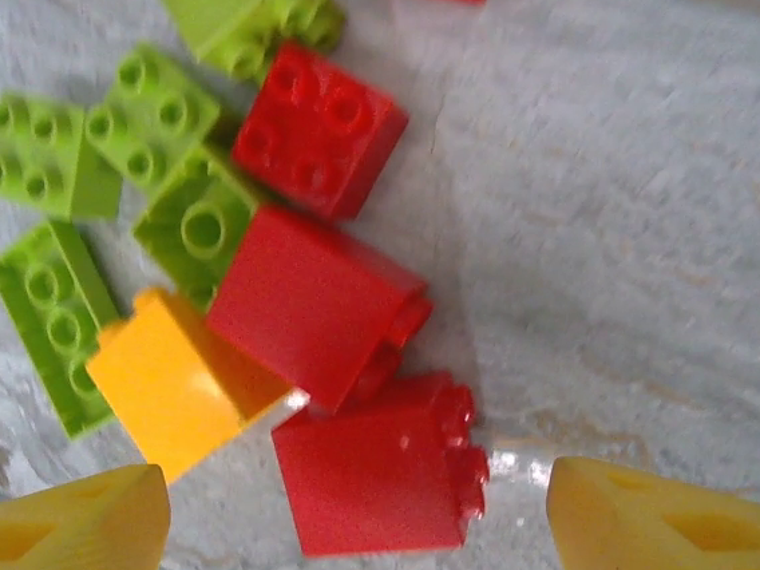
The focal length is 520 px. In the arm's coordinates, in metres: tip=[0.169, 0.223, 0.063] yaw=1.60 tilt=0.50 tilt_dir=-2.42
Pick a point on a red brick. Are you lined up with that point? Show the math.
Red brick: pixel (377, 475)
Going straight down, the gripper lands at: (387, 448)
Offset right in the picture: about -0.003 m
Offset up in the picture: about -0.007 m
Picture right, in the arm's axes = (cos(yaw), sin(yaw)) = (cos(1.60), sin(1.60)) = (-0.029, 1.000)
Picture up, in the arm's axes = (-sin(yaw), cos(yaw)) = (-1.000, -0.029)
Move = offset right * picture right + offset up * picture up = -0.003 * (-0.029, 1.000) + (-0.007) * (-1.000, -0.029) = (0.007, -0.003) m
Target = tip + move = (0.169, 0.223) + (0.007, -0.003) = (0.176, 0.220) m
Distance to move = sqrt(0.007^2 + (-0.003)^2) = 0.008 m
Lined up (within 0.02 m)? 0.008 < 0.02, so yes
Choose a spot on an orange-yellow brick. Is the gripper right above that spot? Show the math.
Orange-yellow brick: pixel (183, 382)
Going straight down, the gripper lands at: (387, 448)
Offset right in the picture: about -0.051 m
Offset up in the picture: about 0.011 m
Picture right, in the arm's axes = (cos(yaw), sin(yaw)) = (cos(1.60), sin(1.60)) = (-0.029, 1.000)
Picture up, in the arm's axes = (-sin(yaw), cos(yaw)) = (-1.000, -0.029)
Move = offset right * picture right + offset up * picture up = -0.051 * (-0.029, 1.000) + 0.011 * (-1.000, -0.029) = (-0.010, -0.051) m
Target = tip + move = (0.169, 0.223) + (-0.010, -0.051) = (0.159, 0.172) m
Distance to move = sqrt((-0.010)^2 + (-0.051)^2) = 0.052 m
Lined up (within 0.02 m)? 0.052 >= 0.02, so no
